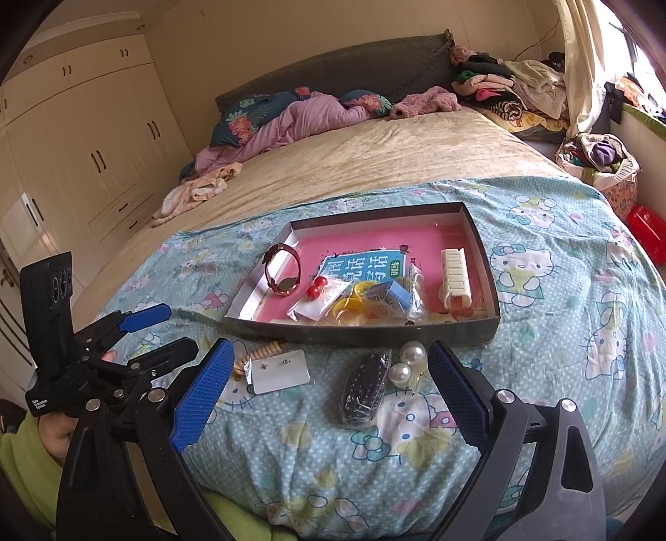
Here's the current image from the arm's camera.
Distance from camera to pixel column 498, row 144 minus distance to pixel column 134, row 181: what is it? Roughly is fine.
I'd say -1159mm.

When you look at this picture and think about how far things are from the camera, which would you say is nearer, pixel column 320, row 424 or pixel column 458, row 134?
Pixel column 320, row 424 is nearer the lens.

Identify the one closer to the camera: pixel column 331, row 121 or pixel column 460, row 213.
That's pixel column 460, row 213.

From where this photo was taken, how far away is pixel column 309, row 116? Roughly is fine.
It's 1319mm away.

